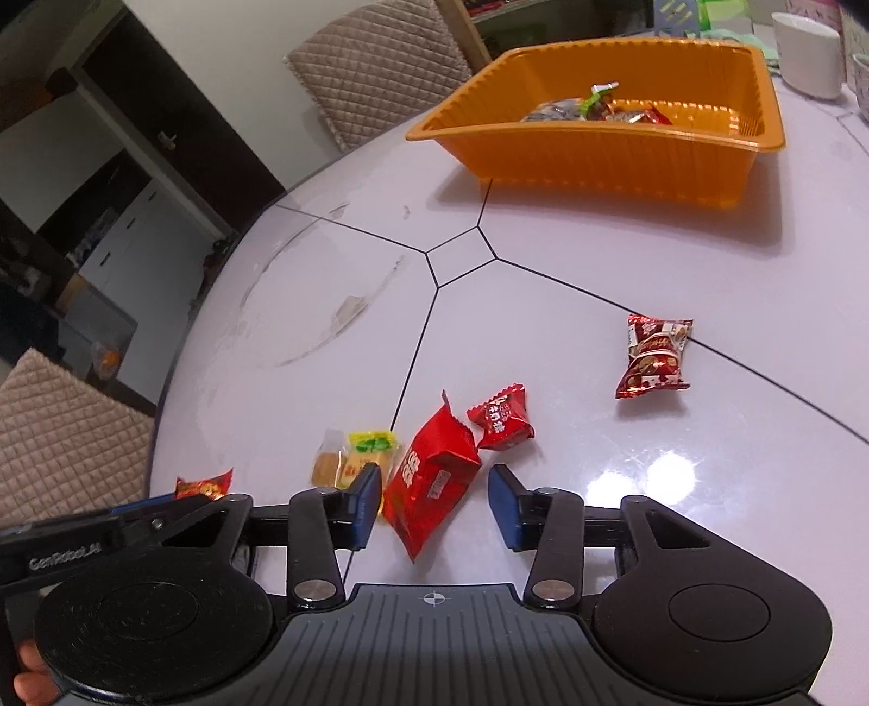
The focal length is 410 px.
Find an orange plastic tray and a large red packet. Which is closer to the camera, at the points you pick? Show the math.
Orange plastic tray: pixel (716, 94), depth ≈ 23.7 cm
Large red packet: pixel (441, 461), depth ≈ 17.0 cm
Depths: 17.0 < 23.7
Closer: large red packet
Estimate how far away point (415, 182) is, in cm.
38.3
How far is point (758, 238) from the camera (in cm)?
17.9
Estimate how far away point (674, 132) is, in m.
0.160
